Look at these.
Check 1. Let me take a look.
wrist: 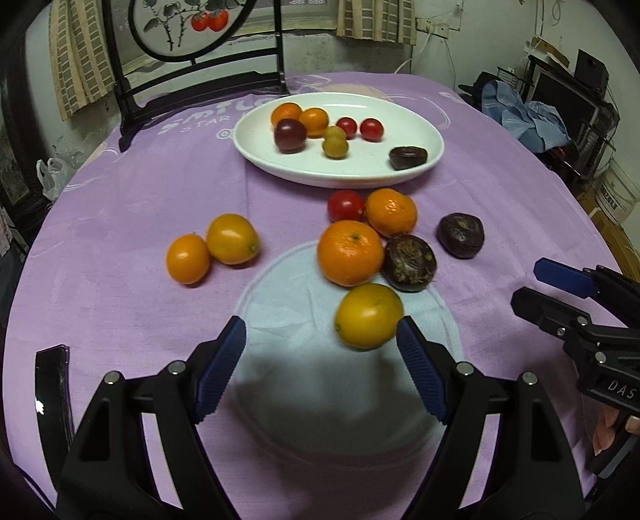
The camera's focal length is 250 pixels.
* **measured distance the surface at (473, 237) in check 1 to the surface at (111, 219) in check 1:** 15 inches.
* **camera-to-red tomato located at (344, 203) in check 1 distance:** 7 inches.
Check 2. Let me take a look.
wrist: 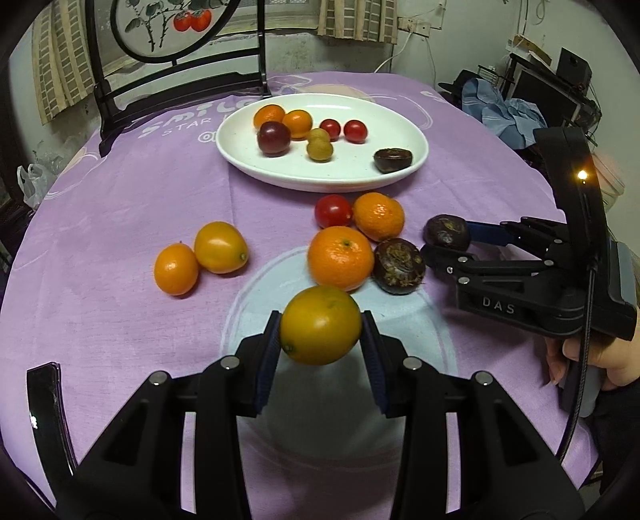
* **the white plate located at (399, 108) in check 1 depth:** 12 inches.
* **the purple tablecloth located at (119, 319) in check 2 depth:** 6 inches.
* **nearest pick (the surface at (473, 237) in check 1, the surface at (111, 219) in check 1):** The surface at (473, 237) in check 1.
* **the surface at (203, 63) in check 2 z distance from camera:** 12 inches.
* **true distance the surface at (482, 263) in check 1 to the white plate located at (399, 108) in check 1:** 10 inches.
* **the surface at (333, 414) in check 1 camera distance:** 5 inches.
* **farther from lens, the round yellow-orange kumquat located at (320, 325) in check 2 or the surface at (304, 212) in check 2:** The surface at (304, 212) in check 2.
